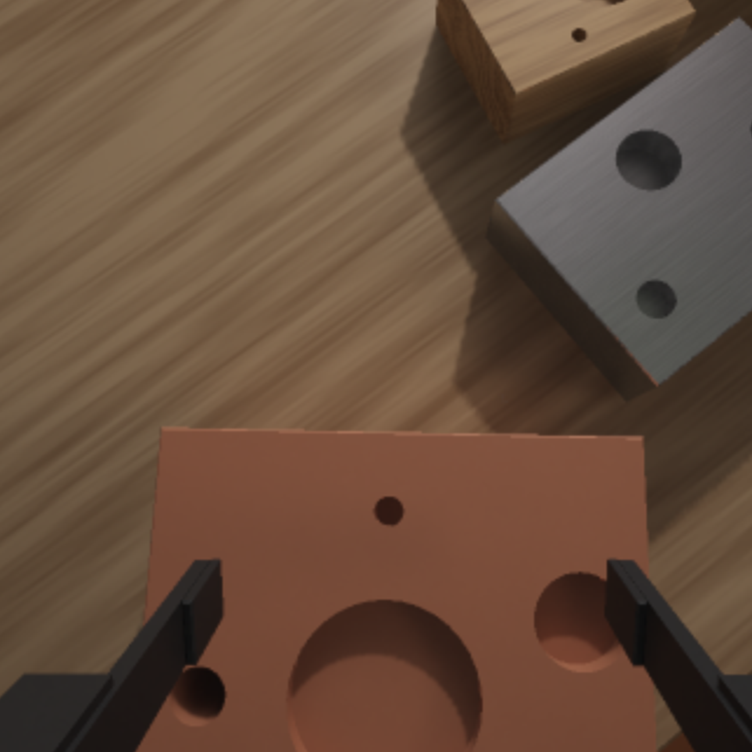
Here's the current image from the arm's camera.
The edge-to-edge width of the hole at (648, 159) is 0.020 m.
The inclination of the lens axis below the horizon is 78 degrees.
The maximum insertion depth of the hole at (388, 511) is 0.006 m.
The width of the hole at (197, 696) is 0.014 m.
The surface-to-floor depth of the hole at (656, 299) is 0.008 m.
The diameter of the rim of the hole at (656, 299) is 0.012 m.
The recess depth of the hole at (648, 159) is 0.011 m.
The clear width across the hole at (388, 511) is 0.008 m.
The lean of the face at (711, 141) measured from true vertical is 90 degrees.
